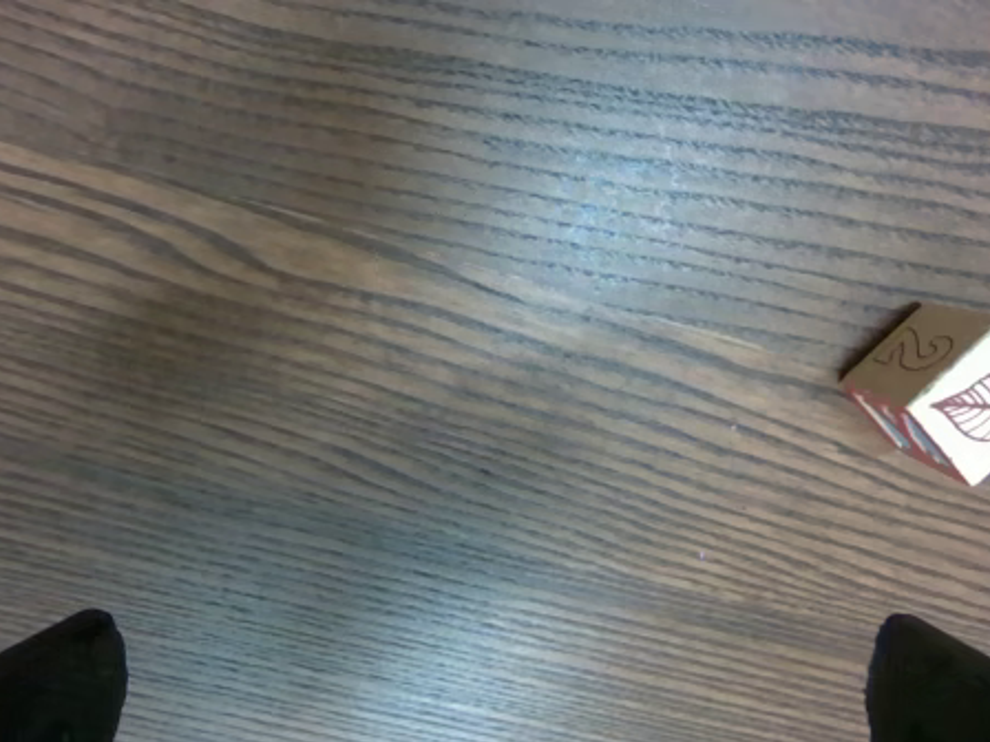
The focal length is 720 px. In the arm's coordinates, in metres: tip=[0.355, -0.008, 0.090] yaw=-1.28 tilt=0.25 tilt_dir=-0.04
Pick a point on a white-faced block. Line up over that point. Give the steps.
White-faced block: pixel (957, 389)
Where the gripper would land: (453, 446)
Error right in the image ≈ 0.115 m
Error up in the image ≈ 0.021 m
Image right, in the arm's axes = (cos(yaw), sin(yaw)) = (cos(-1.28), sin(-1.28)) = (0.287, -0.958)
Image up, in the arm's axes = (-sin(yaw), cos(yaw)) = (0.958, 0.287)
Move = error right * image right + error up * image up = 0.115 * (0.287, -0.958) + 0.021 * (0.958, 0.287) = (0.053, -0.104) m
Target = tip + move = (0.355, -0.008) + (0.053, -0.104) = (0.408, -0.112) m
Length of the move = sqrt(0.053^2 + (-0.104)^2) = 0.117 m
Lined up before moving (within 0.02 m)? 0.117 >= 0.02, so no
